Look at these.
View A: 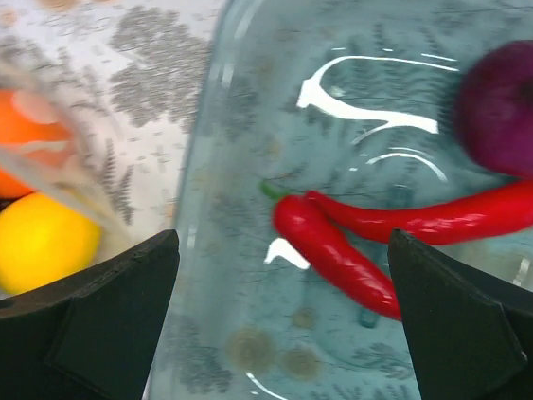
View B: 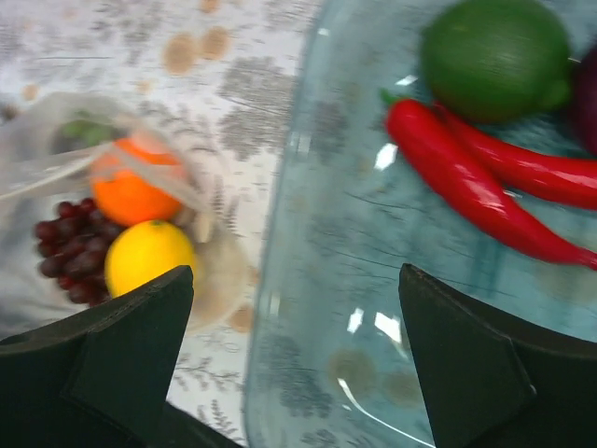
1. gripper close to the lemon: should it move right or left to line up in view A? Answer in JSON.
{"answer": "left"}
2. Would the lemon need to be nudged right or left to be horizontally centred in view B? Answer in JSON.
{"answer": "right"}
